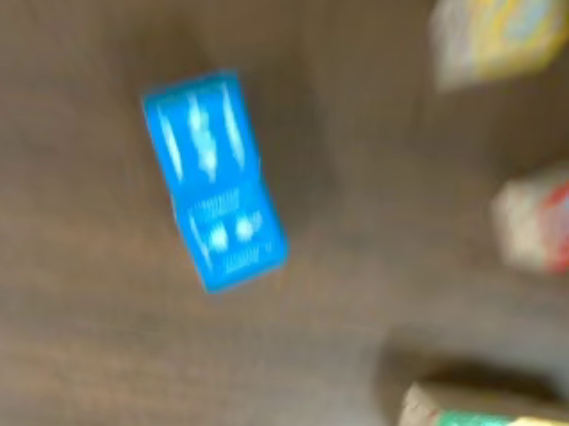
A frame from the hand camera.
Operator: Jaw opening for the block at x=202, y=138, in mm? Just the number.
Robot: 31
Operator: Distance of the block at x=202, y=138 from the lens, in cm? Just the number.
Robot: 18.9
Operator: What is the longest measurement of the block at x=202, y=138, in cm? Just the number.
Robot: 6.8
